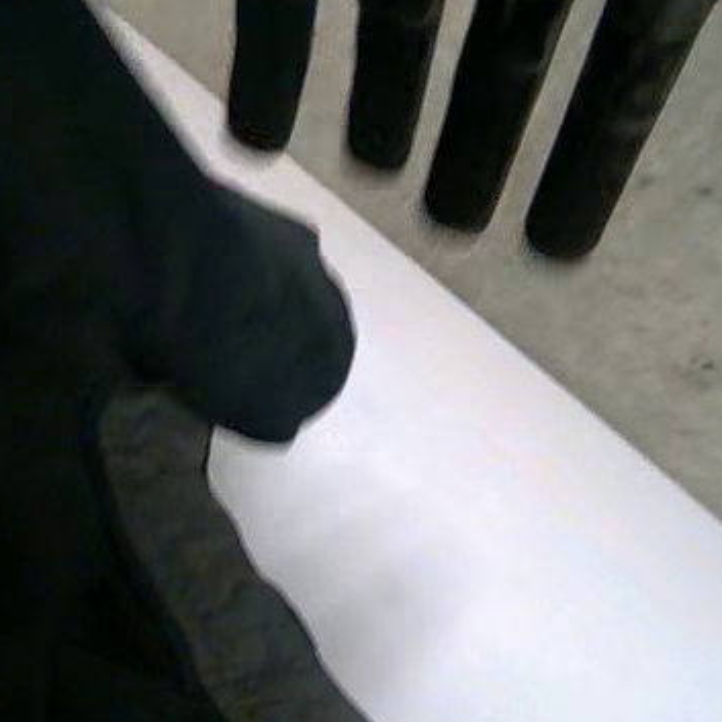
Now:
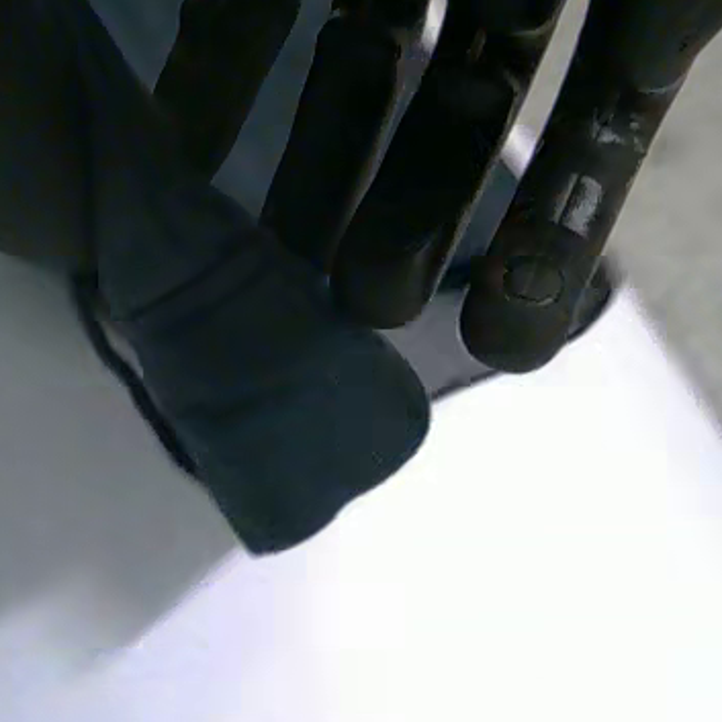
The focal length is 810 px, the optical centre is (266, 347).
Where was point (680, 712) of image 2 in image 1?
out of view
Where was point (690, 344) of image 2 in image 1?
out of view
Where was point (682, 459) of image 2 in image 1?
out of view
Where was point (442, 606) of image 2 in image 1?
out of view
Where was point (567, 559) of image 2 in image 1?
out of view
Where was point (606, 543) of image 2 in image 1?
out of view
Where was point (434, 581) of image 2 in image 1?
out of view
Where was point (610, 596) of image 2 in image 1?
out of view
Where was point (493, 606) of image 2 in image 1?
out of view
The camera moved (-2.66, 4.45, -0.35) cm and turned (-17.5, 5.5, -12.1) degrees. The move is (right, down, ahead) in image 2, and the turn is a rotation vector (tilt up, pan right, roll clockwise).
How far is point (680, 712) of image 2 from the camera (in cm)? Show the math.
In image 1: out of view, so can't triangulate
Depth by eye ≈ 33.6 cm
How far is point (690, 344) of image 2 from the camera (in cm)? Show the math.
In image 1: out of view, so can't triangulate
Depth by eye ≈ 58.6 cm
